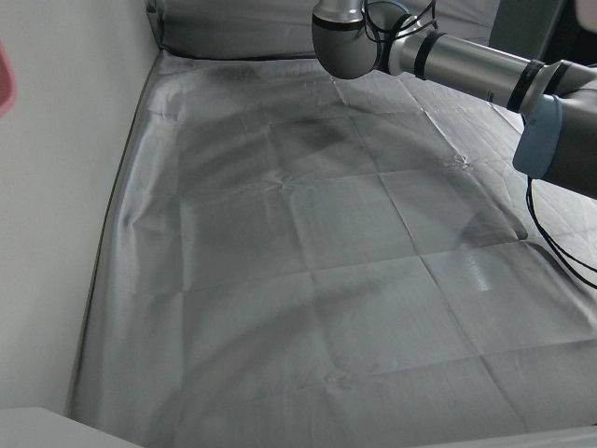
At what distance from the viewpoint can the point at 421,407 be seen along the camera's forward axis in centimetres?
50.1

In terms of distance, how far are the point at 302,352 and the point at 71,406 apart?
272mm

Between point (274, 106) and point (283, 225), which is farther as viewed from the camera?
point (274, 106)

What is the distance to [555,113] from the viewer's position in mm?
599

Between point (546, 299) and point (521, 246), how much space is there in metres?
0.103

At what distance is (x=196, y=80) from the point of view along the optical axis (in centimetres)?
101.2

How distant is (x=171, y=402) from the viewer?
49.0 centimetres

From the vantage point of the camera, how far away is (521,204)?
770mm

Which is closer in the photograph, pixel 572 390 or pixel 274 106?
pixel 572 390

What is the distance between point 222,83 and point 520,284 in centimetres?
77.7

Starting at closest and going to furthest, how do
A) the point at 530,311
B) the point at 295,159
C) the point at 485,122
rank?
the point at 530,311
the point at 295,159
the point at 485,122

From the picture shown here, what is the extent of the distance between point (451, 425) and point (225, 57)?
104.6cm

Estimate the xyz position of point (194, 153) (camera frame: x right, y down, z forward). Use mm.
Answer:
(-202, -135, 826)

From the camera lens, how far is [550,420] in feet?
1.634

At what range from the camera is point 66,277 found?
1.653 feet

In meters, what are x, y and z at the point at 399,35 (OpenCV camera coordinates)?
(0.187, -0.351, 0.803)

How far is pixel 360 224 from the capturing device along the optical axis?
2.353 ft

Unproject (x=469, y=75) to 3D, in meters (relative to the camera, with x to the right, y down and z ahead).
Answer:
(0.306, -0.268, 0.774)

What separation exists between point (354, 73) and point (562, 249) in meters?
0.475

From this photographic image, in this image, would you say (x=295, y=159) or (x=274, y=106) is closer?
(x=295, y=159)

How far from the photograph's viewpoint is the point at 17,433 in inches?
12.02

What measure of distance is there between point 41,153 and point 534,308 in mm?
660

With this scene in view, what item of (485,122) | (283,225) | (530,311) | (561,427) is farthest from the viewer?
(485,122)
